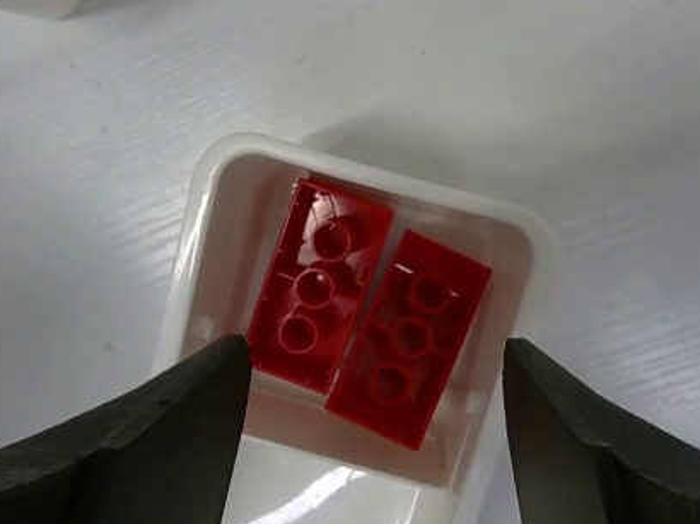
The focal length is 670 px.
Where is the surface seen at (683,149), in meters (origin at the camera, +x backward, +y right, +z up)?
(-0.220, 0.114, 0.038)

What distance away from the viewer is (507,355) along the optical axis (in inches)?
5.43

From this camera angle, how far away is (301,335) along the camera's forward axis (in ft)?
0.723

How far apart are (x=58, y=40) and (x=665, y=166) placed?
8.43 inches

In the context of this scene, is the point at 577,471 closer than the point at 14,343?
Yes

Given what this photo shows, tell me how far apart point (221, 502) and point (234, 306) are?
9.1 centimetres

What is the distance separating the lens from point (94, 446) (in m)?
0.087

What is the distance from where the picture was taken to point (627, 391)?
0.769 feet

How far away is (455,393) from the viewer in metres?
0.217

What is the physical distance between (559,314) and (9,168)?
204 mm

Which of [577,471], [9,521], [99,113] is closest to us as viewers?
[9,521]

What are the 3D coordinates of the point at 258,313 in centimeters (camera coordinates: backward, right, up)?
(-21.9, -2.9, -1.7)

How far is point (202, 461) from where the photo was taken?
0.386 feet

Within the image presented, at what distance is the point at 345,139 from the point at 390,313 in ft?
0.207

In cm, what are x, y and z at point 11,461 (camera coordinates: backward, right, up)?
(-8.2, -4.0, -2.4)

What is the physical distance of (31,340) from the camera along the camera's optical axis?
0.258 meters

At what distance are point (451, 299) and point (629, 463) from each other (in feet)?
0.445

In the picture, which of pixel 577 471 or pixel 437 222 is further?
pixel 437 222

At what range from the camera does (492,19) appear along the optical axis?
0.728 ft

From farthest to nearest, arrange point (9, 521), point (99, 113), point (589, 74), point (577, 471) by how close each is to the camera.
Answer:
point (99, 113) → point (589, 74) → point (577, 471) → point (9, 521)

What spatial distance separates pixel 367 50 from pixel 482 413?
0.414 feet

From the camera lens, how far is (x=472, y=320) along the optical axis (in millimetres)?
212
